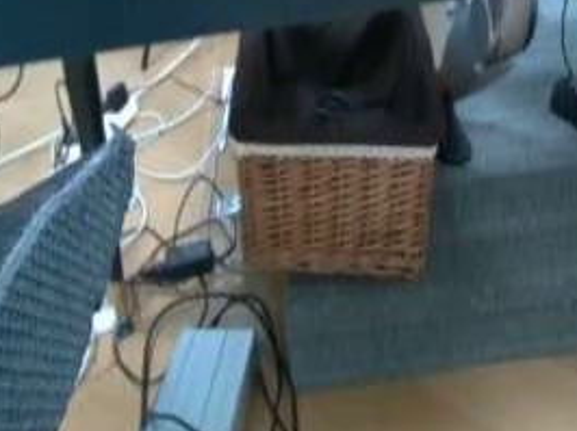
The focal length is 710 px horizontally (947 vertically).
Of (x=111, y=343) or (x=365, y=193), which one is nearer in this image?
(x=365, y=193)

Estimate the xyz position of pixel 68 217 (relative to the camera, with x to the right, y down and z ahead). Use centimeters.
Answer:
(-3.0, 0.0, 10.2)

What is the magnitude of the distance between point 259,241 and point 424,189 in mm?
266

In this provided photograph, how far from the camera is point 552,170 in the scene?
1.28m

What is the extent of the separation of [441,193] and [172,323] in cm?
52.3

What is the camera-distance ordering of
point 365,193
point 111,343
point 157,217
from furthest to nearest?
point 157,217 → point 111,343 → point 365,193

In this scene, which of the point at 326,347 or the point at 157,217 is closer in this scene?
the point at 326,347

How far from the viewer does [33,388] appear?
0.307 feet

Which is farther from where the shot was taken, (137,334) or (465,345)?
(137,334)

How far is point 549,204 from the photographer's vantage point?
1215 millimetres

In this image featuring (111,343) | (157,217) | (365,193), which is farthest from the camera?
(157,217)

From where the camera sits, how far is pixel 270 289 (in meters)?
1.34

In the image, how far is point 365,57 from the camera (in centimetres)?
138.6

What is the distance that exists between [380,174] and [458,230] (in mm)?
225

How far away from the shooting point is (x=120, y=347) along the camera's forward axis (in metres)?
1.30

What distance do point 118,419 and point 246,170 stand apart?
1.277 feet

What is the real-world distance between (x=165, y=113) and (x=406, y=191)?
0.96m

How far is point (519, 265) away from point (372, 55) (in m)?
0.45

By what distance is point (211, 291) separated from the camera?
1.36 meters

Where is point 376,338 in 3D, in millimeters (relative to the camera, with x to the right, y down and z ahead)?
(144, 145, 1124)

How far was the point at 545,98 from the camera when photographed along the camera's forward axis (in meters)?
1.45

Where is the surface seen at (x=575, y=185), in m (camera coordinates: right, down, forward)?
(0.532, -0.043, 1.243)

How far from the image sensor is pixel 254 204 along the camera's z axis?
1089mm
